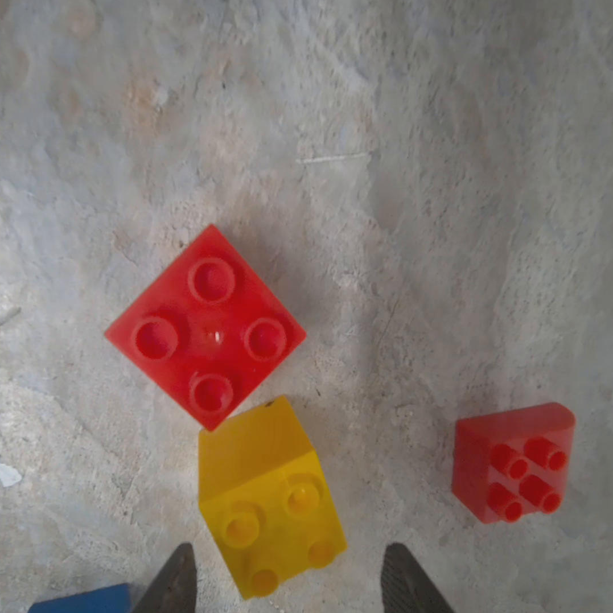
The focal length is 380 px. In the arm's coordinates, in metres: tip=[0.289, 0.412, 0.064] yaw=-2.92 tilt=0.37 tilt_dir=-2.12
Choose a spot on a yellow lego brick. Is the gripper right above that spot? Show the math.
Yellow lego brick: at (266, 503)
Where the gripper would land: (283, 530)
Error right in the image ≈ -0.005 m
Error up in the image ≈ 0.008 m
Image right, in the arm's axes = (cos(yaw), sin(yaw)) = (cos(-2.92), sin(-2.92)) = (-0.976, -0.220)
Image up, in the arm's axes = (-sin(yaw), cos(yaw)) = (0.220, -0.976)
Move = error right · image right + error up · image up = -0.005 · (-0.976, -0.220) + 0.008 · (0.220, -0.976) = (0.007, -0.007) m
New position = tip + move = (0.289, 0.412) + (0.007, -0.007) = (0.296, 0.405) m
Length of the move = √(0.007² + (-0.007)²) = 0.010 m
Lined up (within 0.02 m)? 0.010 < 0.02, so yes
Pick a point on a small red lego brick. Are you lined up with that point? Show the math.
Small red lego brick: at (205, 330)
Where the gripper would land: (283, 530)
Error right in the image ≈ -0.020 m
Error up in the image ≈ 0.054 m
Image right, in the arm's axes = (cos(yaw), sin(yaw)) = (cos(-2.92), sin(-2.92)) = (-0.976, -0.220)
Image up, in the arm's axes = (-sin(yaw), cos(yaw)) = (0.220, -0.976)
Move = error right · image right + error up · image up = -0.020 · (-0.976, -0.220) + 0.054 · (0.220, -0.976) = (0.031, -0.048) m
New position = tip + move = (0.289, 0.412) + (0.031, -0.048) = (0.320, 0.364) m
Length of the move = √(0.031² + (-0.048)²) = 0.057 m
Lined up (within 0.02 m)? 0.057 ≥ 0.02, so no
